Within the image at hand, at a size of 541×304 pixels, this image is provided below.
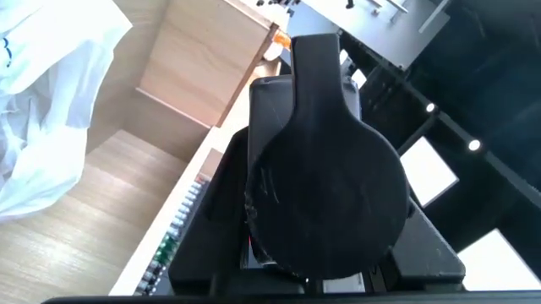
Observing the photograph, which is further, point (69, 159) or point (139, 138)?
point (139, 138)

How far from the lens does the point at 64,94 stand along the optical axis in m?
0.42

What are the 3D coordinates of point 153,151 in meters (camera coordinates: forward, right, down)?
(0.792, -0.333, 0.002)

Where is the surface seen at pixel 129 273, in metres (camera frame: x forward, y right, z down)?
(0.343, -0.175, 0.153)

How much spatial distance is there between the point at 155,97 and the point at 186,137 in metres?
0.14

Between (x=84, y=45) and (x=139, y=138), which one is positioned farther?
(x=139, y=138)

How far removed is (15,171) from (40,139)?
0.156 feet

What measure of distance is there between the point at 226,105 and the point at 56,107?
421mm

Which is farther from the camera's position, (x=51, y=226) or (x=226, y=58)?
(x=226, y=58)

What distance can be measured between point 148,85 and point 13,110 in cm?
42.1

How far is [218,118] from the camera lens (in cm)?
80.2

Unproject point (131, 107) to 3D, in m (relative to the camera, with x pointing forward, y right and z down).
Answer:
(0.780, -0.391, -0.122)

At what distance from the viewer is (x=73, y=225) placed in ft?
1.67

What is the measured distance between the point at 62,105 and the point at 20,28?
19.0 cm

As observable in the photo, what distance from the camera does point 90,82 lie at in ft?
1.48

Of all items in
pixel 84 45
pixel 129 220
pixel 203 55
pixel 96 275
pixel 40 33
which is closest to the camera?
pixel 40 33

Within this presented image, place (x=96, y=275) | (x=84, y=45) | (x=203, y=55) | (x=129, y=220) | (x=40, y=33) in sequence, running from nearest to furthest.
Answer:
1. (x=40, y=33)
2. (x=84, y=45)
3. (x=96, y=275)
4. (x=129, y=220)
5. (x=203, y=55)

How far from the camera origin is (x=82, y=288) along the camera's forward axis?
45.0cm

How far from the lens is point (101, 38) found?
1.270 ft

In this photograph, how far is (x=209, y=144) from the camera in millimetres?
693

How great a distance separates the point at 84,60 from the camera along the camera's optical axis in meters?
0.41

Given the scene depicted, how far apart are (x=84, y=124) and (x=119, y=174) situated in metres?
0.22

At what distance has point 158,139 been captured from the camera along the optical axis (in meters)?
0.81
